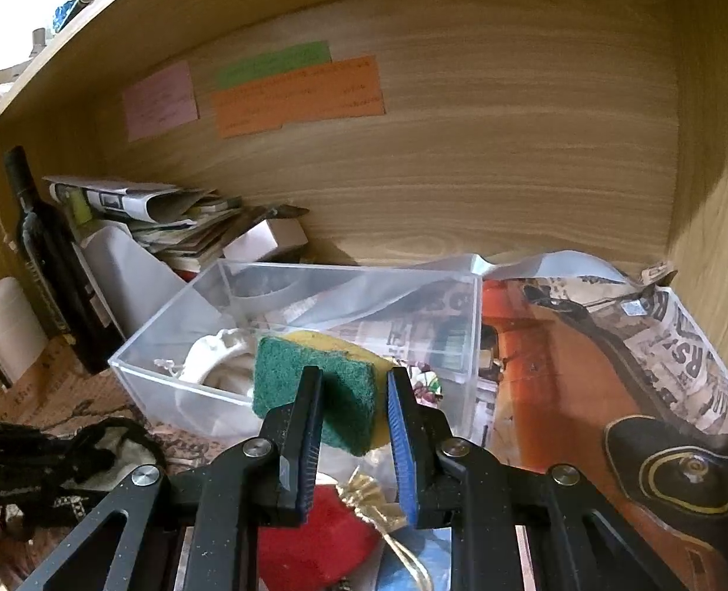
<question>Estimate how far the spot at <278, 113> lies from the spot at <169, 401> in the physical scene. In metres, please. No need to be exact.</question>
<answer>About 0.32 m, straight-line.</answer>
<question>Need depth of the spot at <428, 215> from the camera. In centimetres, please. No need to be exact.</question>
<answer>38 cm.</answer>
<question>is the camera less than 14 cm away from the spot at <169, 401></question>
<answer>no</answer>
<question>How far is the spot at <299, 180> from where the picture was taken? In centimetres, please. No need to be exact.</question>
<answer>Roughly 40 cm from the viewpoint.</answer>
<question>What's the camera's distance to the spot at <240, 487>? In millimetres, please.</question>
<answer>Roughly 61 mm from the viewpoint.</answer>
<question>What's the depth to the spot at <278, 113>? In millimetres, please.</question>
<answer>The camera is 366 mm from the spot at <278, 113>.</answer>
